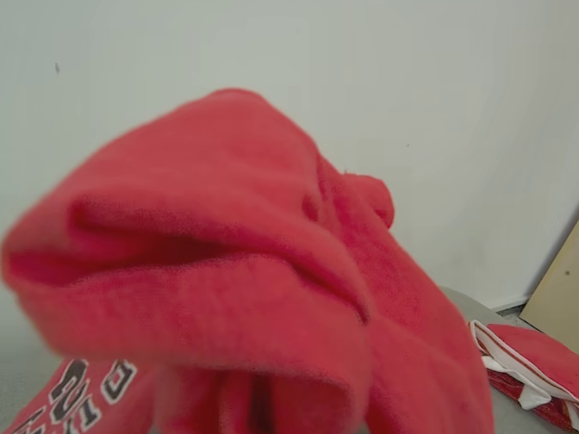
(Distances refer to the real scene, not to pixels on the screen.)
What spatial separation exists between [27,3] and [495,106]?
0.808 m

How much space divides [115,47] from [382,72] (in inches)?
15.50

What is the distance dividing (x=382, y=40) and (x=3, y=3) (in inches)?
18.95

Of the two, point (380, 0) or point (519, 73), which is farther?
point (519, 73)

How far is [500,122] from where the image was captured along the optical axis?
0.898m

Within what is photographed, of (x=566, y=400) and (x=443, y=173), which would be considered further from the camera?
(x=443, y=173)

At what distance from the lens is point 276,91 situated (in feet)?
1.867

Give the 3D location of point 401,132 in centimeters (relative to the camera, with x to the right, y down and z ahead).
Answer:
(18.7, -14.1, 74.2)

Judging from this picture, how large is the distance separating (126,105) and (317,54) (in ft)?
0.873

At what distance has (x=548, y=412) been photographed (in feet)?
1.614

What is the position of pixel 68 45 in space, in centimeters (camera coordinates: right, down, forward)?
(-22.0, -17.2, 40.7)

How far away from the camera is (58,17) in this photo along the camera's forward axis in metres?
0.393

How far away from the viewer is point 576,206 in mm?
1322

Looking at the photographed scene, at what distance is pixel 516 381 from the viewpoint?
0.509 m

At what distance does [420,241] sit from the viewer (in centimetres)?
92.2

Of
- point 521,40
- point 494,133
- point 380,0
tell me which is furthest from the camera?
point 494,133

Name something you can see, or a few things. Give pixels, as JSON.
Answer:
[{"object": "garment", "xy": [229, 279]}]

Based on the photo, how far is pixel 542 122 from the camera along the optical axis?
99.4 centimetres
